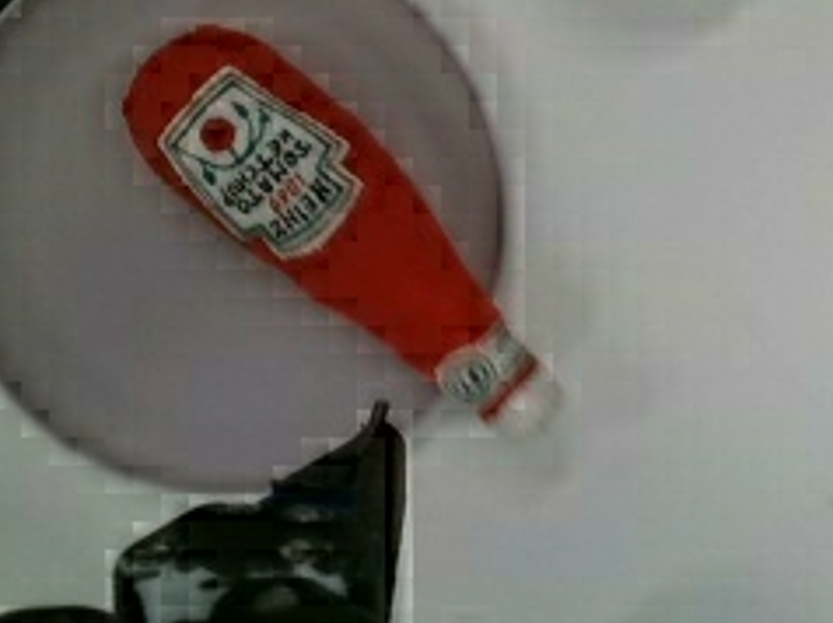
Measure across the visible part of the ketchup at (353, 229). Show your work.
Actual span ≈ 5.9 cm
Opposite edges: (305, 288), (401, 172)
Span in pixels = √((401 − 305)² + (288 − 172)²) = 151 px
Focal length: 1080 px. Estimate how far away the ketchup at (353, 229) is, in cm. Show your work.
Distance from the camera = focal length × actual span ÷ span in pixels = 1080 × 5.9 ÷ 151 = 42.2 cm
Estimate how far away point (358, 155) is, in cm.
42.3
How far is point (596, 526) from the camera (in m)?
0.456
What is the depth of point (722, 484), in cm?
45.9
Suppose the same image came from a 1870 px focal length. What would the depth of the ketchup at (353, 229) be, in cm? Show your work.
Distance from the camera = focal length × actual span ÷ span in pixels = 1870 × 5.9 ÷ 151 = 73.1 cm
